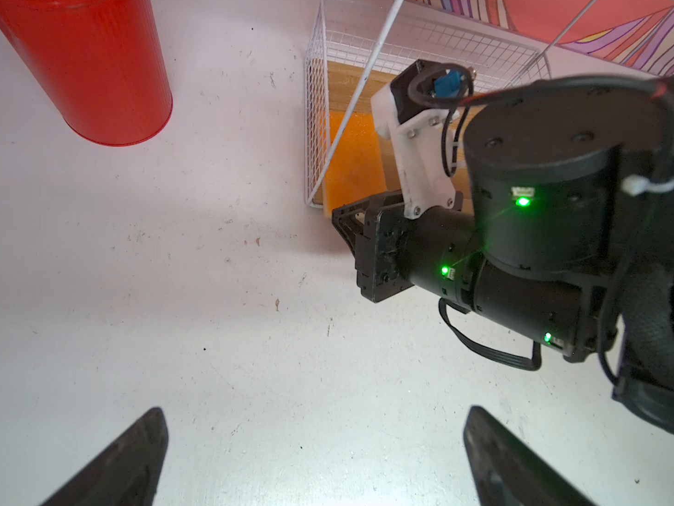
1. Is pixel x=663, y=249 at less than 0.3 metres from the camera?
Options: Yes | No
Yes
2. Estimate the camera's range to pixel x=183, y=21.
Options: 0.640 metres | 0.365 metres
0.365 metres
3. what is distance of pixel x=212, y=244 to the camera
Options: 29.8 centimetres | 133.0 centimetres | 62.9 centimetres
29.8 centimetres
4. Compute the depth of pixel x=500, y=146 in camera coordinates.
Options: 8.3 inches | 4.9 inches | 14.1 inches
4.9 inches
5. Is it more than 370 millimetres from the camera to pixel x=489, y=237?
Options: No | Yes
No
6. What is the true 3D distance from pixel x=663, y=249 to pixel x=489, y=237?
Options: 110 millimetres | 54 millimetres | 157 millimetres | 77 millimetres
54 millimetres
